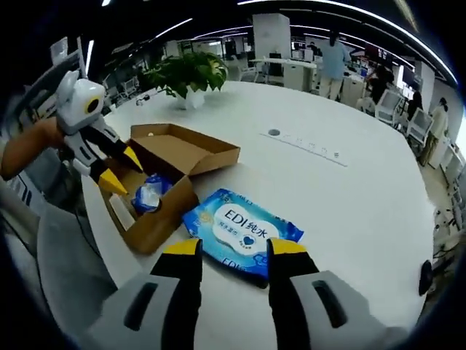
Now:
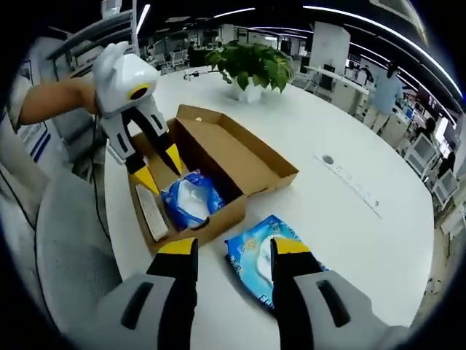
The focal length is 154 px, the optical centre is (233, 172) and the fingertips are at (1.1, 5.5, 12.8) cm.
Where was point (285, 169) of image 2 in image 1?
[222, 147]
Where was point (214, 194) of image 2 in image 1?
[168, 186]
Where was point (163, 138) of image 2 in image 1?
[119, 145]
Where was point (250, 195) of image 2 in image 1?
[190, 174]
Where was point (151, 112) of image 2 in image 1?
[104, 127]
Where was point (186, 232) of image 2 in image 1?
[145, 216]
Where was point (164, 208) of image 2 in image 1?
[134, 209]
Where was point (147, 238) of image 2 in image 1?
[121, 233]
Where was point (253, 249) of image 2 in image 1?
[209, 220]
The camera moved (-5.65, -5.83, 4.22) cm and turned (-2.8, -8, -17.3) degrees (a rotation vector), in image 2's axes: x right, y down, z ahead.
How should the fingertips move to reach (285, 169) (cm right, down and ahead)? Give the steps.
Same point in image 1: (222, 147)
Lens distortion: too large to triangulate
Depth ~ 32.8 cm
Right of the camera ~ 11.5 cm
Down from the camera ~ -0.7 cm
From the fingertips = (right, down, depth) - fingertips = (11.5, -0.7, 32.8) - (1.1, 5.5, 12.8) = (10.4, -6.2, 20.0) cm
Between the fingers? no
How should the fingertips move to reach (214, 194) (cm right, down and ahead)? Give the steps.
Same point in image 1: (168, 186)
Lens distortion: small
Without the rotation = (168, 186) rotated by (2.8, 8, 17.3) degrees = (192, 162)
Parallax in y = 162 - 194 = -32 px
Pixels from centre = 162 - 172 = -10 px
Depth = (focal length * move down - pixels from centre * move ahead) / parallax = (154 * (-5.83) - (-10) * 4.22) / (-32) = (-897.82 - (-42.2)) / (-32) = -855.62 / (-32) = 26.7 cm
Right of the camera = (x - centre x) * depth / focal length = (214 - 233) * 26.7 / 154 = -3.3 cm
Down from the camera = (y - centre y) * depth / focal length = (194 - 172) * 26.7 / 154 = 3.8 cm
From the fingertips = (right, down, depth) - fingertips = (-3.3, 3.8, 26.7) - (1.1, 5.5, 12.8) = (-4.4, -1.7, 13.9) cm
Between the fingers? no
